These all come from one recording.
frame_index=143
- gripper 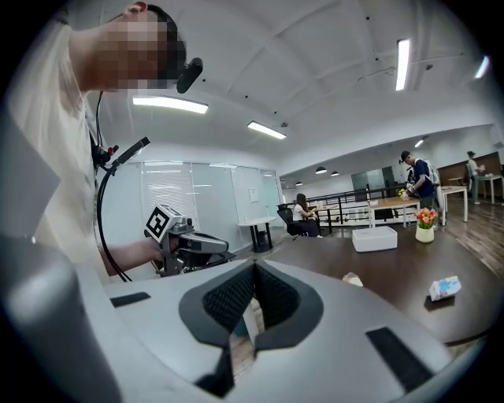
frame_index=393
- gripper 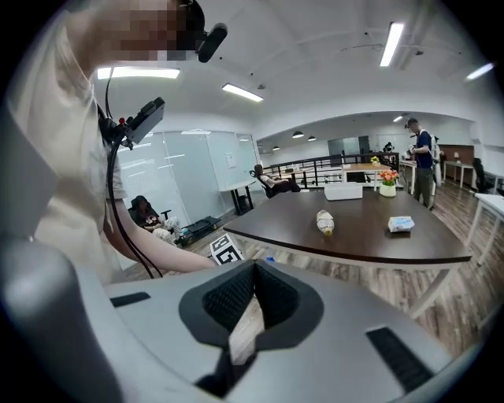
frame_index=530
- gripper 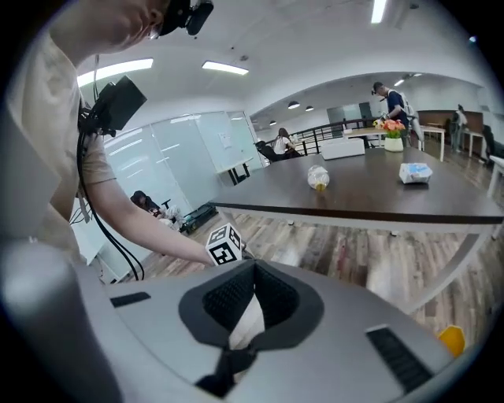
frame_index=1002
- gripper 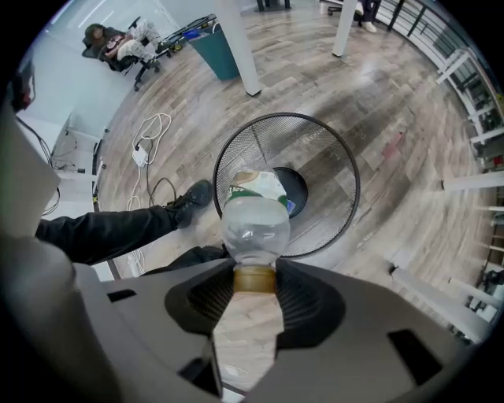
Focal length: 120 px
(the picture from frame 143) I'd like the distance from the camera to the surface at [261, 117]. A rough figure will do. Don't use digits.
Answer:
Ten feet.
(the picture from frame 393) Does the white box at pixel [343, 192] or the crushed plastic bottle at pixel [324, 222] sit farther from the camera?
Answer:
The white box.
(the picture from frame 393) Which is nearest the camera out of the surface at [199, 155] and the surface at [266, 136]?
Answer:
The surface at [199, 155].
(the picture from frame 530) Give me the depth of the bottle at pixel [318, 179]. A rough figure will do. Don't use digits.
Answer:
One foot.
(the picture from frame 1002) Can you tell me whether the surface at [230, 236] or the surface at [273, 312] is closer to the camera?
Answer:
The surface at [230, 236].
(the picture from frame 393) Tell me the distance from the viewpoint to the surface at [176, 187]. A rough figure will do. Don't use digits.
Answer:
Eight feet.
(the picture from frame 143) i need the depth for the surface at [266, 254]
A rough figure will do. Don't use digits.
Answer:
Nine feet.
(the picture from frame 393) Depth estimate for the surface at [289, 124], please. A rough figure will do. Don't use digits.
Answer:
Eleven feet.
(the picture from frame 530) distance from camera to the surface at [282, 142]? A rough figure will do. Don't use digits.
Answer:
Eight feet.
